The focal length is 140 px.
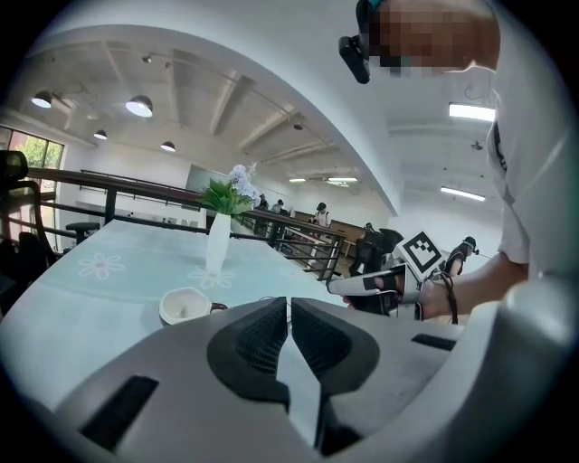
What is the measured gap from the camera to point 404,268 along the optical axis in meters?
0.163

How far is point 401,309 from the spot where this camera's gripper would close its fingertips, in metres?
0.182

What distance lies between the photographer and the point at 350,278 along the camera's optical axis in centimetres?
20.1

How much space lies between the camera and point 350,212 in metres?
4.925

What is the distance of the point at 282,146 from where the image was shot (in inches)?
174.56

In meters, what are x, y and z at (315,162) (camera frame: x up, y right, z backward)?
(2.531, 1.014, -4.740)

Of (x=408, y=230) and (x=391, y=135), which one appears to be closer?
(x=391, y=135)

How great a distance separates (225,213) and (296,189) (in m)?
5.696

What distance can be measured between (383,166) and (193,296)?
3.255m

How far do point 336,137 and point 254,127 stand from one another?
3.658 meters

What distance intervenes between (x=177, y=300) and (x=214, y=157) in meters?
6.251

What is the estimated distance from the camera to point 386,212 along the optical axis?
13.726ft

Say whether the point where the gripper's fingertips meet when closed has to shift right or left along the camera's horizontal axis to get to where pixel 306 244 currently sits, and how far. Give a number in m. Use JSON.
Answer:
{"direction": "right", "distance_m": 0.209}

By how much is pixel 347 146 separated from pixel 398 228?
383.1cm

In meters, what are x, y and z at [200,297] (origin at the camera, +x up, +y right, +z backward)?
(-0.140, -0.182, -0.238)

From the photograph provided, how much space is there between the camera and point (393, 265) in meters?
0.180

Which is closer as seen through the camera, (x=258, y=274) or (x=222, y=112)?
(x=258, y=274)

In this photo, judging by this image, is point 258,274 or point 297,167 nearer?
point 258,274

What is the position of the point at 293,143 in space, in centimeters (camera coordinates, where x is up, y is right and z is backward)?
(289.3, 18.2, -410.2)

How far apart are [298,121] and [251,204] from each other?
3.583 meters

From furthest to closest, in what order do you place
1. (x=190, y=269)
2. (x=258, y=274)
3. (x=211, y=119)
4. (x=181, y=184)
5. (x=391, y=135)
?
(x=181, y=184) → (x=211, y=119) → (x=391, y=135) → (x=258, y=274) → (x=190, y=269)

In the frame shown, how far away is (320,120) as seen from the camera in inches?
49.81

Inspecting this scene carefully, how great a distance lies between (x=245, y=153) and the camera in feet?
17.568

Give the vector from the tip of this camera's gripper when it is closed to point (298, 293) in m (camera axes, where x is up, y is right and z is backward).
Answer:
(-0.191, 0.034, -0.386)

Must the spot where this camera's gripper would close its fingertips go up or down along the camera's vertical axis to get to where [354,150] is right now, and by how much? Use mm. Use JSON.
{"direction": "up", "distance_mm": 1154}

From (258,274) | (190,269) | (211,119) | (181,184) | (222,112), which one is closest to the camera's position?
(190,269)

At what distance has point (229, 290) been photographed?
38.4cm
